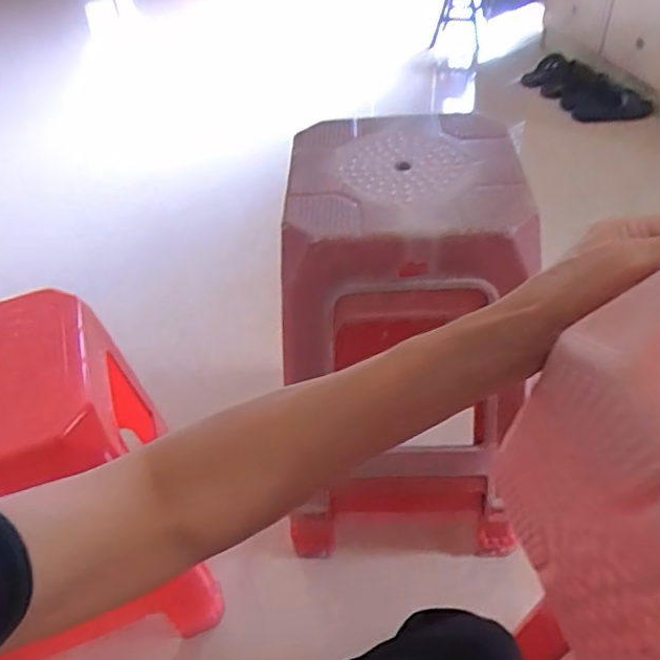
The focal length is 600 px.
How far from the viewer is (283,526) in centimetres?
102.6

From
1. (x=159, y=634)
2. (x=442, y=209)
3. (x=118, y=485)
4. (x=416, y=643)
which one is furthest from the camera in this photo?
(x=159, y=634)

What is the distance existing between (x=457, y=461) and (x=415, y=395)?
0.541 meters

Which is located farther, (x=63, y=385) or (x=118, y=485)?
(x=63, y=385)

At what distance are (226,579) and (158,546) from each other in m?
0.765

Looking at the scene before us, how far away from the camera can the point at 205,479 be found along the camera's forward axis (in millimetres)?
316

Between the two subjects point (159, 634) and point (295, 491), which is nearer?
point (295, 491)

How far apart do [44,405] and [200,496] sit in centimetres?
44.8

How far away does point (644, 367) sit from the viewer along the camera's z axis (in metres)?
0.237

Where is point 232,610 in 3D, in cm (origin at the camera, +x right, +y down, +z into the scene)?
(-15.6, 44.5, 95.4)

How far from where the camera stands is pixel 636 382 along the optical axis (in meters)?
0.237

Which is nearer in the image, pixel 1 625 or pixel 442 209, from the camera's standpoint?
pixel 1 625

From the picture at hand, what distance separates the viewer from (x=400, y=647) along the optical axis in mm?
522

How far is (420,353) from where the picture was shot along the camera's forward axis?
32.4cm

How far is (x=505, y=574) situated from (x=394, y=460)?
34.8 cm

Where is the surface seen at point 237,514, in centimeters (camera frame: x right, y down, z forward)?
(-4.9, 9.8, 32.0)

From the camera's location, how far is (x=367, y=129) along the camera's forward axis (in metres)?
0.784

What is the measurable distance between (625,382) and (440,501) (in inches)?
27.73

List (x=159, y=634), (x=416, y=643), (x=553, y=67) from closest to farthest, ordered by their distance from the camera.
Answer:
(x=416, y=643) < (x=159, y=634) < (x=553, y=67)

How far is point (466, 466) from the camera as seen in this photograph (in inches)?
32.91

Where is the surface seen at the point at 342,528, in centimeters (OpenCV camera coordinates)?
(1.9, 31.8, 96.2)

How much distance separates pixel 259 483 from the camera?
32.2 cm

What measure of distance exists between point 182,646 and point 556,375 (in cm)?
84.6
